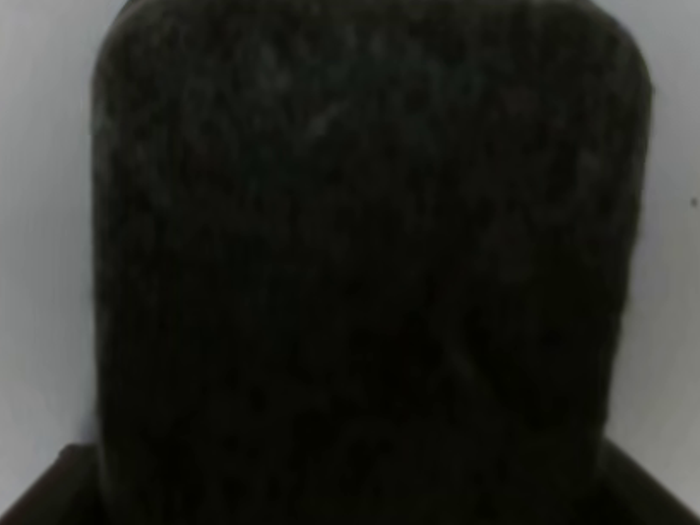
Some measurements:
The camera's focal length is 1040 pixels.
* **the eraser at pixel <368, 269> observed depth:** 94 mm
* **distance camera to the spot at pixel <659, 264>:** 126 mm
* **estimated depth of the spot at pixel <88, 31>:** 111 mm
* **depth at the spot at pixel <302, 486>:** 101 mm
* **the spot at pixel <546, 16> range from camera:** 90 mm
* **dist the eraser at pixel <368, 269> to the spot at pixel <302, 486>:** 23 mm
